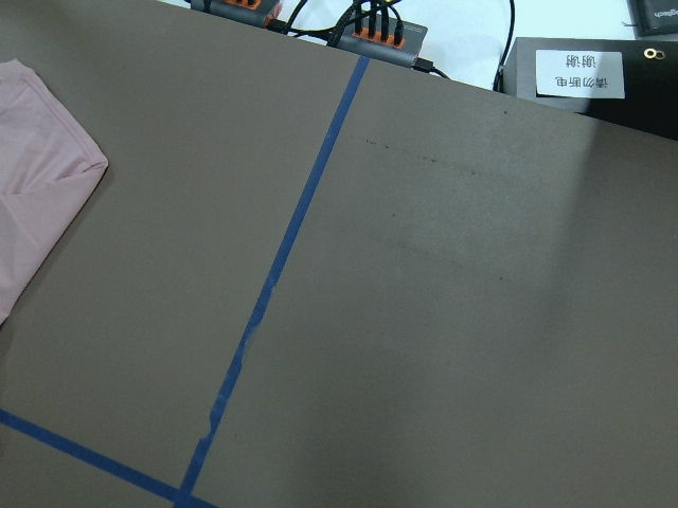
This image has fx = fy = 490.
How far into the scene is point <114, 51>, counting from the camera? A rough figure will do. Tell me briefly.
That's 47 centimetres.

Tell me the distance from the viewpoint to point <88, 372>. A rough figure will do. Tell me briefly.
40 centimetres.

point <344, 312> or point <128, 83> nearer to camera
Tell me briefly.
Point <344, 312> is closest.

How far from point <439, 131> is point <590, 41>? A rough figure will do. Tell me briefly.
Just about 19 centimetres.

